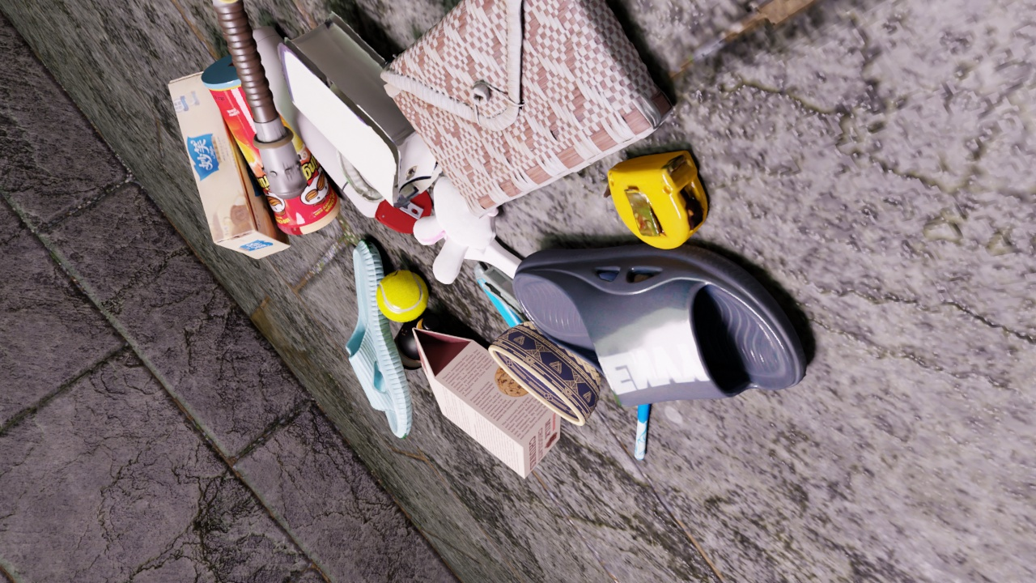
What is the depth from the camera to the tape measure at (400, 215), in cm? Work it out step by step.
Edge pixels: (374, 217), (432, 204)
Actual size across the line of sight: about 6.0 cm
Apparent size = sqrt((432 - 374)^2 + (217 - 204)^2) = 59 px
Focal length: about 740 px
Depth = focal length * actual size / apparent size = 740 * 6.0 / 59 = 75.3 cm
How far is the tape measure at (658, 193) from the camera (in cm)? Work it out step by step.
Edge pixels: (642, 155), (677, 247)
Actual size across the line of sight: about 6.2 cm
Apparent size = sqrt((677 - 642)^2 + (247 - 155)^2) = 98 px
Depth = focal length * actual size / apparent size = 740 * 6.2 / 98 = 46.8 cm
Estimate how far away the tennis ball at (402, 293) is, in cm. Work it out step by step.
Edge pixels: (402, 269), (402, 322)
Actual size across the line of sight: about 6.7 cm
Apparent size = 322 - 269 = 53 px
Depth = focal length * actual size / apparent size = 740 * 6.7 / 53 = 93.5 cm
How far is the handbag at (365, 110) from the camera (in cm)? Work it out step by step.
Edge pixels: (294, 38), (430, 185)
Actual size across the line of sight: about 18.3 cm
Apparent size = sqrt((430 - 294)^2 + (185 - 38)^2) = 200 px
Depth = focal length * actual size / apparent size = 740 * 18.3 / 200 = 67.7 cm
